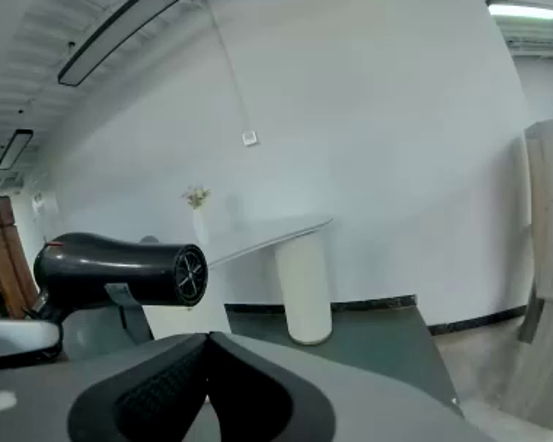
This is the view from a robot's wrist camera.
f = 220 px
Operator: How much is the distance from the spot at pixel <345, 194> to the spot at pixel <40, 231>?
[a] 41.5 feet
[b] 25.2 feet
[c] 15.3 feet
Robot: [c] 15.3 feet
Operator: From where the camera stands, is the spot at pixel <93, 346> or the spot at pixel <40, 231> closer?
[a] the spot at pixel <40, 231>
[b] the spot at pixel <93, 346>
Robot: [b] the spot at pixel <93, 346>
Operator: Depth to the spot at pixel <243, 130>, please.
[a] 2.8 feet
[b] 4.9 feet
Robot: [b] 4.9 feet
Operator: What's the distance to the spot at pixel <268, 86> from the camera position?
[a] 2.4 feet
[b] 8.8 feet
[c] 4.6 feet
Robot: [c] 4.6 feet
